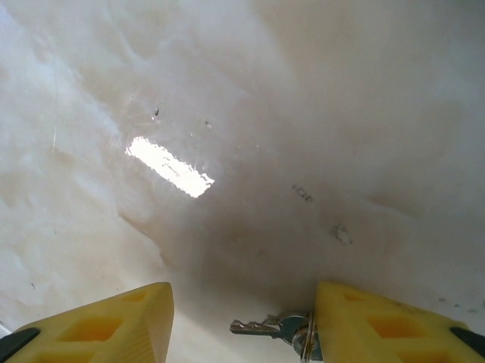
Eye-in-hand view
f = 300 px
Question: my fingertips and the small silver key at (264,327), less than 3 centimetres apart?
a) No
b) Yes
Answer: b

